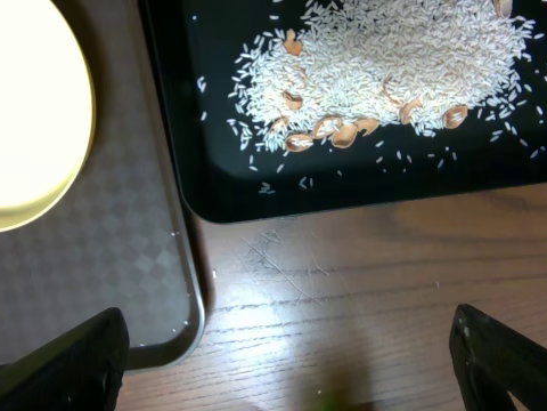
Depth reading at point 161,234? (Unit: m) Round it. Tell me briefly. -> About 0.28 m from the camera.
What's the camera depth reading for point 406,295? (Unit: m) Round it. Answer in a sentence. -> Point 406,295 sits about 0.28 m away.
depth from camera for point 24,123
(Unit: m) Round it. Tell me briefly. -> Looks like 0.27 m.
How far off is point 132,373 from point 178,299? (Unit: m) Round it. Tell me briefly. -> Just about 0.07 m.
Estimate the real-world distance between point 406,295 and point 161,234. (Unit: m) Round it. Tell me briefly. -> Just about 0.19 m.
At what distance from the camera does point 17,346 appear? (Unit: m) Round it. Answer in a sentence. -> Point 17,346 sits about 0.31 m away.
